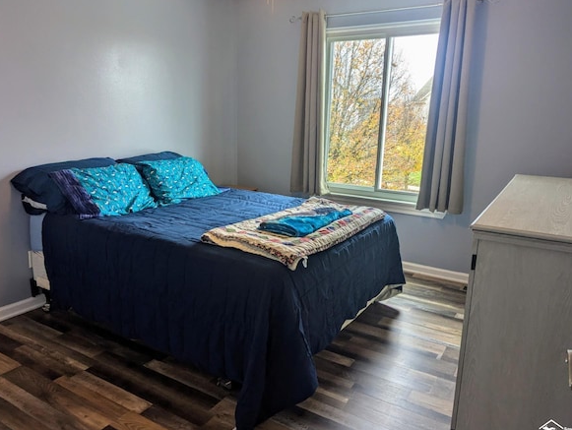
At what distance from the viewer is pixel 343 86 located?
13.0 ft

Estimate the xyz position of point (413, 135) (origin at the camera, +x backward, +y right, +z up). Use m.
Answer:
(-3.71, 1.11, 0.69)

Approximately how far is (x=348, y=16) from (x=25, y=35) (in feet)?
8.25

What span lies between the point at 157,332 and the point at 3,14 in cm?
212

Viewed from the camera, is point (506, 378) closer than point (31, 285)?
Yes

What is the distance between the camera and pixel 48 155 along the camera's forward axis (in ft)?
9.62

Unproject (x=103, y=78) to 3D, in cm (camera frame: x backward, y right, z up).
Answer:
(-321, -137, 103)

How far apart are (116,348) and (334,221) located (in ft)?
4.76

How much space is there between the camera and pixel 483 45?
3230 mm

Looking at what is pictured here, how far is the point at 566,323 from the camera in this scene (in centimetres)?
135

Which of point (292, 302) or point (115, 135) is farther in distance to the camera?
point (115, 135)

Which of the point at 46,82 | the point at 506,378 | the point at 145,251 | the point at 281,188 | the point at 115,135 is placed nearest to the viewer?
the point at 506,378

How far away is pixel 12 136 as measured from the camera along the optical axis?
2.71 metres

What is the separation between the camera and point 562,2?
2.94 m

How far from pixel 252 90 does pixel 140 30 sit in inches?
50.8

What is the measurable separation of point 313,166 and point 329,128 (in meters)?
0.40

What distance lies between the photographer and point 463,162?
3317mm

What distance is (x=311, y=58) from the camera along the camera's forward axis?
153 inches

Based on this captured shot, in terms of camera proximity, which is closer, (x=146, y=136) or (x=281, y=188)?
(x=146, y=136)

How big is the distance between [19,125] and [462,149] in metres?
3.12

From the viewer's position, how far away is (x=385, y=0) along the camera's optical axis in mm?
3568

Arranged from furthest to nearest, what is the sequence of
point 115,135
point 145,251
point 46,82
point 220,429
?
point 115,135, point 46,82, point 145,251, point 220,429

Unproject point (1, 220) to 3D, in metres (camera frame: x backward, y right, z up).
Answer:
(-2.74, -1.82, -0.04)
